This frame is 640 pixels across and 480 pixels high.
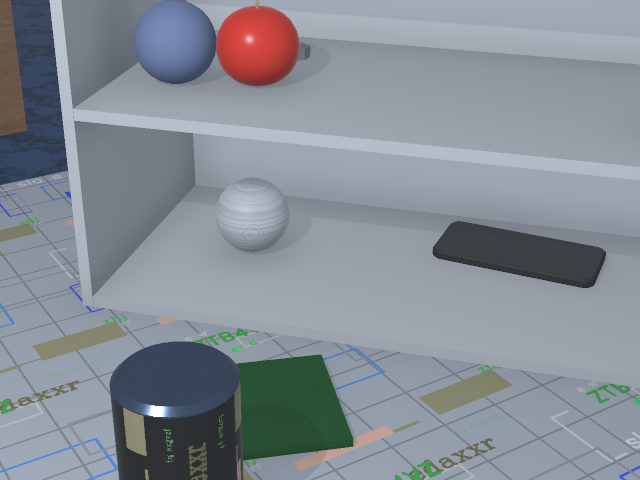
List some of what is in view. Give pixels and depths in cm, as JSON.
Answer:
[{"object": "phone", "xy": [521, 254], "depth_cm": 92.6}]

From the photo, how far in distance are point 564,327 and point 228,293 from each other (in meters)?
0.28

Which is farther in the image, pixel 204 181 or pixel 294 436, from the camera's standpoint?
pixel 204 181

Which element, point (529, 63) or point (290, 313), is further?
point (529, 63)

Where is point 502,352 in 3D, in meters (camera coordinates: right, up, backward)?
(0.140, -0.086, -0.799)

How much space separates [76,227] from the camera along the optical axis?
84.2 cm

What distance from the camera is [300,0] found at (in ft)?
3.15

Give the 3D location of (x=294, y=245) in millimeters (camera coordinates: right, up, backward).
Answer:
(-23, -5, -957)

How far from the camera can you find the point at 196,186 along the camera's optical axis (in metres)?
1.07

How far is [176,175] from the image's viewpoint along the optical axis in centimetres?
102.1

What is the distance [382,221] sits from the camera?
1.00 metres

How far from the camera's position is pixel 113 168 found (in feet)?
2.88

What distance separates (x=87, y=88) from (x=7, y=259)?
0.712ft

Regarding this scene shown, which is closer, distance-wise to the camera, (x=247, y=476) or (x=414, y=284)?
(x=247, y=476)

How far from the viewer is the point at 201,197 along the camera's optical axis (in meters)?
1.05

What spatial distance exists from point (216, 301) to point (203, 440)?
0.970 ft

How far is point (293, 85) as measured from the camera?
849 millimetres

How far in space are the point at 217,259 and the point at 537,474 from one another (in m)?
0.37
